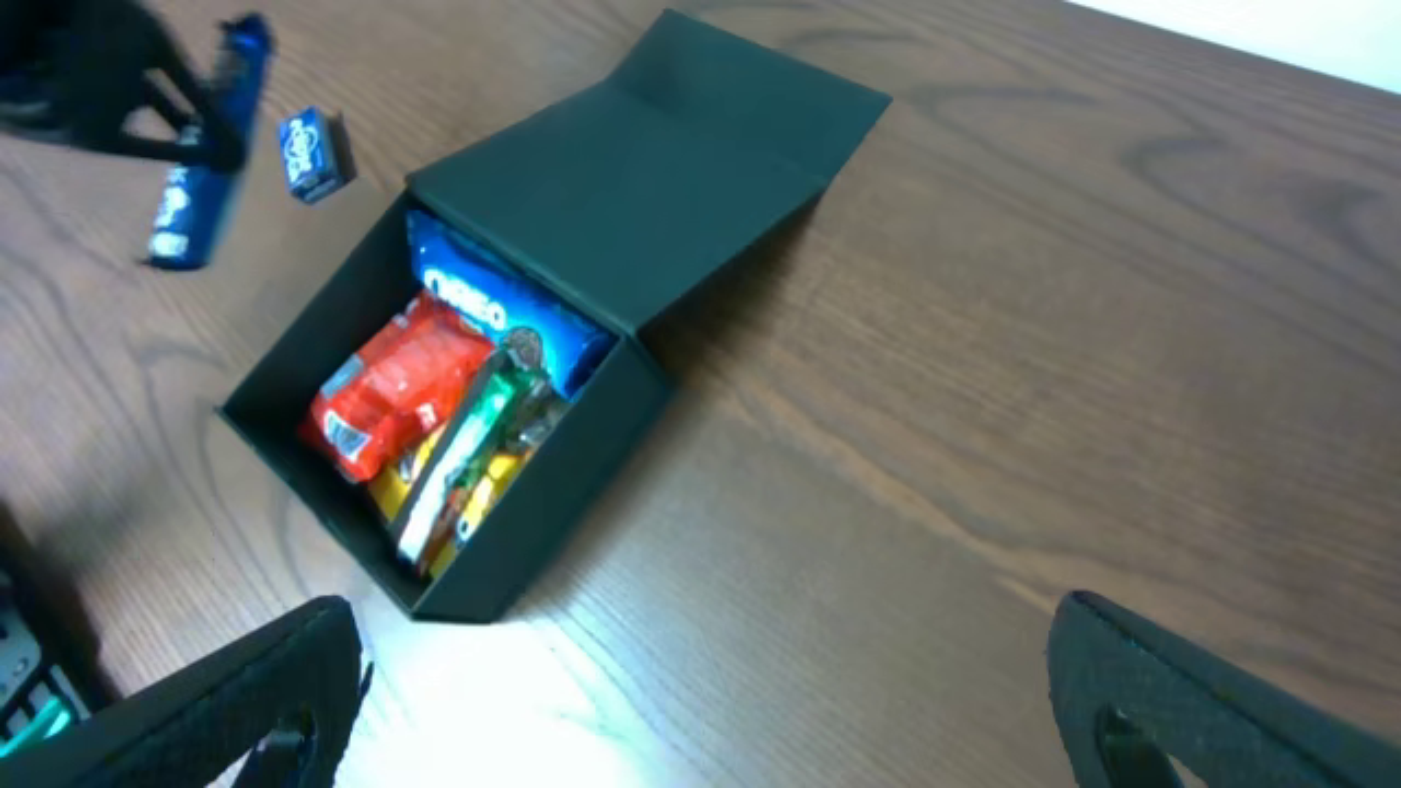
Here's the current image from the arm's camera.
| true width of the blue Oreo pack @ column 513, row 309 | 0.037 metres |
